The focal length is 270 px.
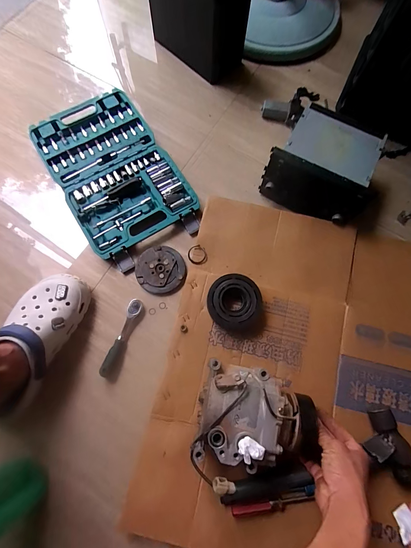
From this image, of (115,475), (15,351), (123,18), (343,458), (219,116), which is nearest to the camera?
(343,458)

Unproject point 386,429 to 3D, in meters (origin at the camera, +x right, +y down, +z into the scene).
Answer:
(0.300, 0.256, 0.450)

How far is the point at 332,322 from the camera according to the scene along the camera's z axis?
1.742 ft

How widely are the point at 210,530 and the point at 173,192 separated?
603 millimetres

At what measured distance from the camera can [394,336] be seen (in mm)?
517

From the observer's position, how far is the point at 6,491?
0.405 metres

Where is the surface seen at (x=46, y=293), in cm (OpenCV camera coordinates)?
(-28.8, 3.6, 49.4)

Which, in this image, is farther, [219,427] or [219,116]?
[219,116]

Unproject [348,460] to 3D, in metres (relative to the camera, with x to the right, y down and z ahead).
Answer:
(0.188, 0.246, 0.359)

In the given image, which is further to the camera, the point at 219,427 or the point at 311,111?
the point at 311,111

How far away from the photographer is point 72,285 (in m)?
0.505

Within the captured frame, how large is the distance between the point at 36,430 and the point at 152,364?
0.242m

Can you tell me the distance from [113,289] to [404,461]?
1.913 ft

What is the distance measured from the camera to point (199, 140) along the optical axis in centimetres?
64.7

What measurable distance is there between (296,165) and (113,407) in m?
0.565

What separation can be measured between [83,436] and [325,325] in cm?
49.6

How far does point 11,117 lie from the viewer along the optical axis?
62.7 cm

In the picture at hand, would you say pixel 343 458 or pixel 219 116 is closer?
pixel 343 458

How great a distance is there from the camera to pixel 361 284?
0.543m

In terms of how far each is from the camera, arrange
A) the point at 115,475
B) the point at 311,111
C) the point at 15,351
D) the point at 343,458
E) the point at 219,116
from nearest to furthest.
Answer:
the point at 343,458
the point at 15,351
the point at 115,475
the point at 311,111
the point at 219,116

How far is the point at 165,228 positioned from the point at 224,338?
25.7 cm

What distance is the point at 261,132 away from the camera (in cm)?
67.4

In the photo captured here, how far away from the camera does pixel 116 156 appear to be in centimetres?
60.0
